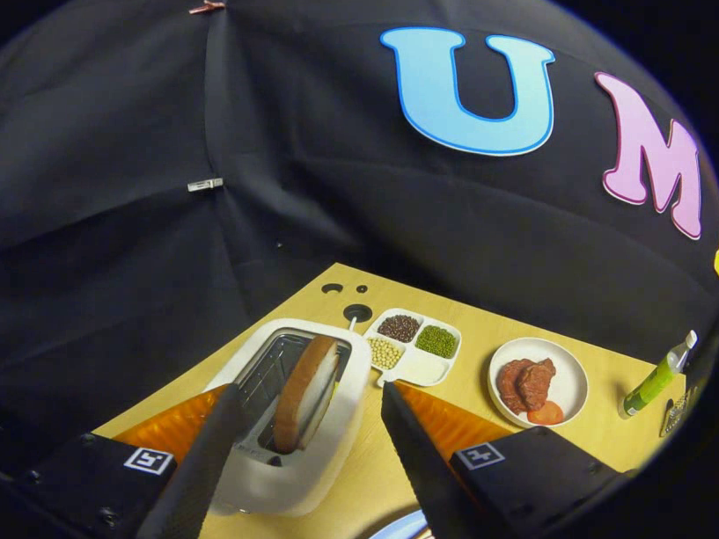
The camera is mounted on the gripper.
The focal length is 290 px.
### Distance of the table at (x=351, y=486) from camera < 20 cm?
No

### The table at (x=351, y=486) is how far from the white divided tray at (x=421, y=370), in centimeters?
It's about 22.1 cm.

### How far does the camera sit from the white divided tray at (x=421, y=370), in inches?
It's 16.0 in away.

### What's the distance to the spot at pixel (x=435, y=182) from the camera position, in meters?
Roughly 0.535 m.

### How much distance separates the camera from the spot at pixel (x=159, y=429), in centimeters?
It's roughly 7.6 cm from the lens.

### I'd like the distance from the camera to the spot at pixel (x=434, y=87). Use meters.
Around 0.419 m.

